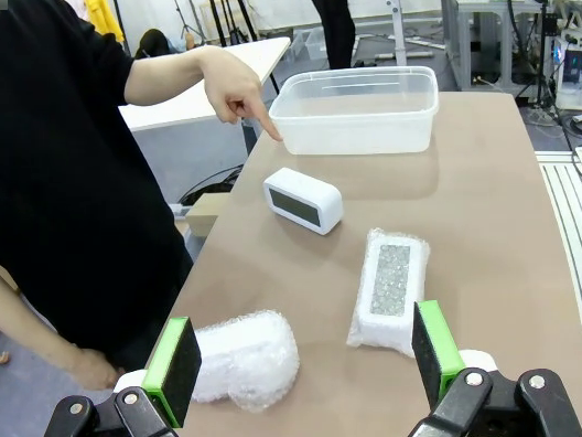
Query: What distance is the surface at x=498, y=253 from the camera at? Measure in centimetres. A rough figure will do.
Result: 54 centimetres.
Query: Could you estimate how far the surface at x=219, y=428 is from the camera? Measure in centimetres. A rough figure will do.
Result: 44 centimetres.
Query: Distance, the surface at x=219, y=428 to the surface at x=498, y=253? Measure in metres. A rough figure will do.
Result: 0.46 metres.
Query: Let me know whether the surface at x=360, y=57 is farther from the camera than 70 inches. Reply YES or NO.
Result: YES.
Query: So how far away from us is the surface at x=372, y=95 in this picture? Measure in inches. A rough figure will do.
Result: 34 inches.
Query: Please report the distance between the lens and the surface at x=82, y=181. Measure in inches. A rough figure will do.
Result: 22 inches.
